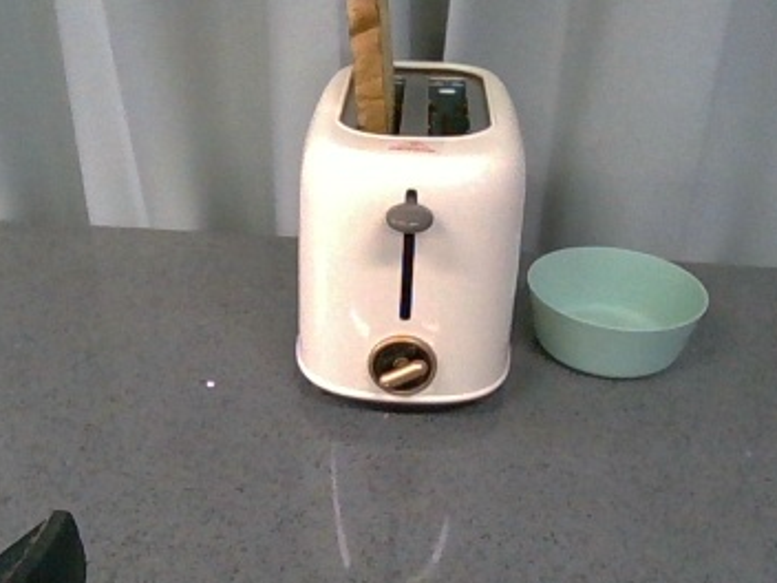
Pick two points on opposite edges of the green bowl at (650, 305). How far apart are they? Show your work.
Actual size: about 11.4 cm
Edges: (533, 312), (705, 312)
Apparent size = 705 - 533 = 172 px
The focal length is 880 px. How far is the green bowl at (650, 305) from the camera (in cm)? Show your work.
Depth = focal length * actual size / apparent size = 880 * 11.4 / 172 = 58.3 cm
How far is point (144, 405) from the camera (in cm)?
55.2
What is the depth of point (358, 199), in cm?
46.6
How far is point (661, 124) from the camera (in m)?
0.682
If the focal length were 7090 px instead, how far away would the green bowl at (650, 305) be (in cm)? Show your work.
Depth = focal length * actual size / apparent size = 7090 * 11.4 / 172 = 469.9 cm
